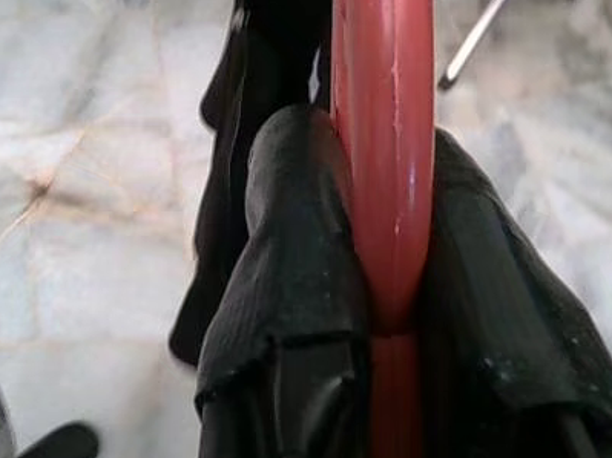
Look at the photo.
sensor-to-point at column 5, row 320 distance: 34.6 inches
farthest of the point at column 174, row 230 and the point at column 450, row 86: the point at column 450, row 86
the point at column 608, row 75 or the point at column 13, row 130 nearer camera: the point at column 13, row 130
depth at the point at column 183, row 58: 46.1 inches
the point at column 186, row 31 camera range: 47.7 inches
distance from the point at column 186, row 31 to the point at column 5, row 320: 25.5 inches
